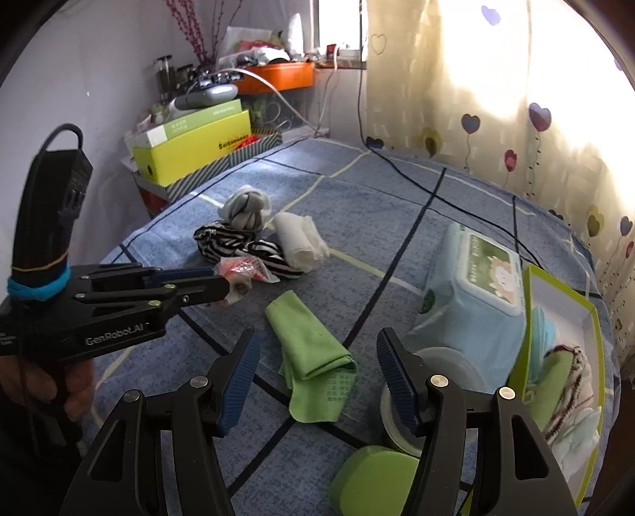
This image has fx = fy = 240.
[request] Pick the farther one: the surface at [184, 157] or the surface at [242, 460].
[reply] surface at [184, 157]
[request] distance the surface at [264, 428] and the surface at [230, 376]
(Unit: m) Leave out the unit.
[reply] 0.110
[request] distance from camera to the surface at [288, 258] in m? Leave out the unit.
[reply] 0.234
[request] State how much farther from the camera the surface at [264, 428] is than the surface at [389, 450]. (Unit: m) Leave out the unit.
[reply] 0.054
[request] Guess how far the surface at [230, 376] is from the lens. (Unit: m) Leave out the unit.
[reply] 0.079
[request] Tell me the distance from the viewpoint to the surface at [316, 395]. (Unit: m) Leave out the unit.
[reply] 0.163
